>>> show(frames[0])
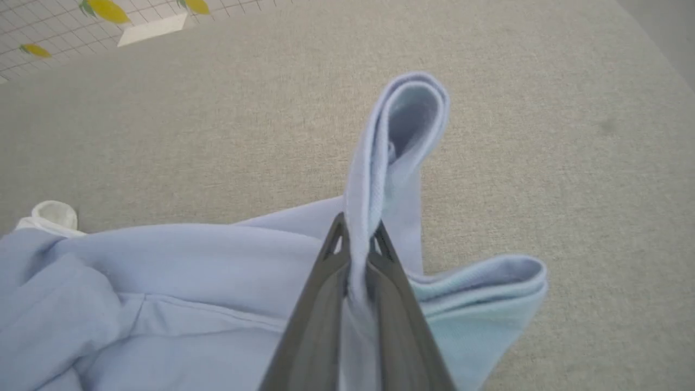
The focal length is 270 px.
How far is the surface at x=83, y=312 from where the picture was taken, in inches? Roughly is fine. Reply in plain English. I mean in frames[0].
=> 6 inches or so.
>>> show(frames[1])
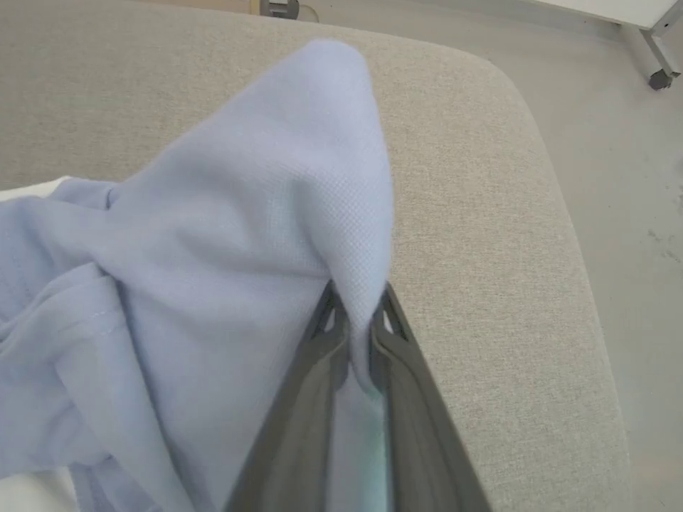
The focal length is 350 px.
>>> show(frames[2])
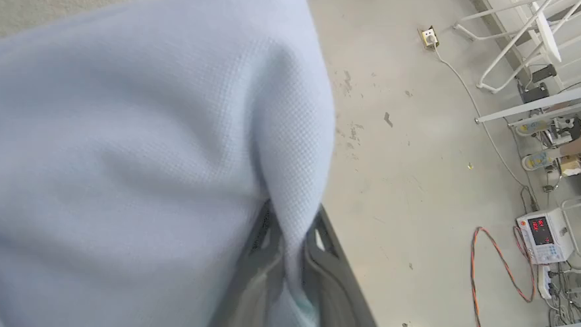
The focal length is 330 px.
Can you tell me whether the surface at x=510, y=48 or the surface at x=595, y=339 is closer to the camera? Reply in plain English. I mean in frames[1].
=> The surface at x=595, y=339 sits closer.
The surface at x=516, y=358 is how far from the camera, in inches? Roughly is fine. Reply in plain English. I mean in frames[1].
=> About 10 inches.
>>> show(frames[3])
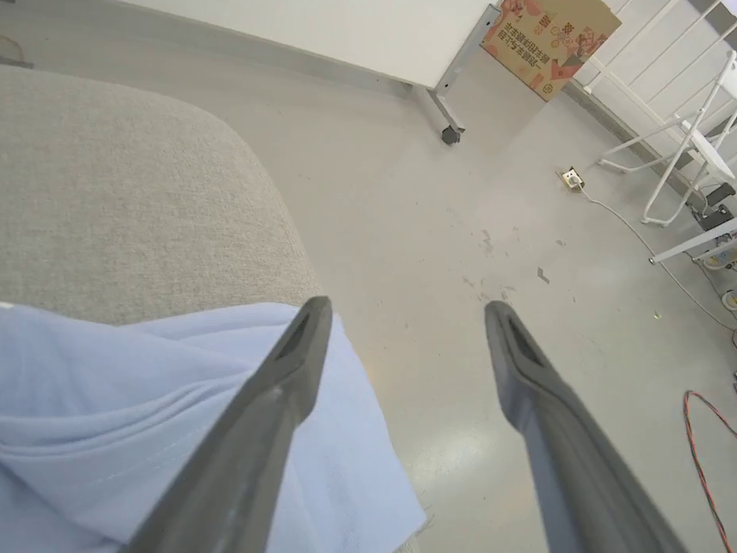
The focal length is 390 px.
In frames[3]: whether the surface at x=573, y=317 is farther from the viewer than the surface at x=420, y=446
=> Yep
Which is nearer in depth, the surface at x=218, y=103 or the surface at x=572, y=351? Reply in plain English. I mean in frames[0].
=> The surface at x=572, y=351 is closest.
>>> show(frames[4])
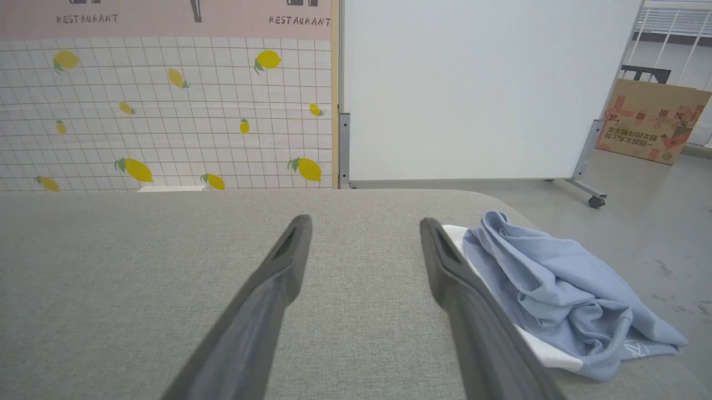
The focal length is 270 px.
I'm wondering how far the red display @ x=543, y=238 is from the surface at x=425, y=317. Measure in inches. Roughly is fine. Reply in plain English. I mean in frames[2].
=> I'd say 48 inches.
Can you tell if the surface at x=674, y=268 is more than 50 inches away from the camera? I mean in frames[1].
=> Nope
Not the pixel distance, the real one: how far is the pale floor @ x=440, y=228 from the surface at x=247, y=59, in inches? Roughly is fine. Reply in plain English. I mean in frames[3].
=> 26 inches
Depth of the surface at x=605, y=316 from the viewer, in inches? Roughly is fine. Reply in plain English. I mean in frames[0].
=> Approximately 6 inches.
